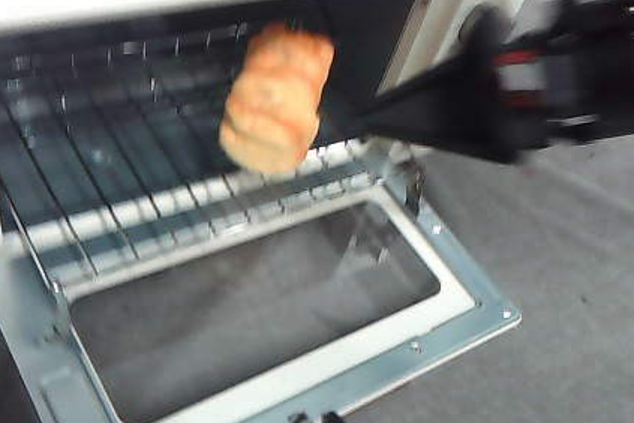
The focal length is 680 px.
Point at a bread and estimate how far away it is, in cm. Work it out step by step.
Pixel: (275, 99)
Edges: (255, 171), (297, 30)
Size in pixels = sqrt((297 - 255)**2 + (171 - 30)**2) = 147 px
Actual size ~ 8.6 cm
Depth = focal length * actual size / size in pixels = 680 * 8.6 / 147 = 39.8 cm
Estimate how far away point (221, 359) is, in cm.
41.9
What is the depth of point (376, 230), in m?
0.52
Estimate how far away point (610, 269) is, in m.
0.56
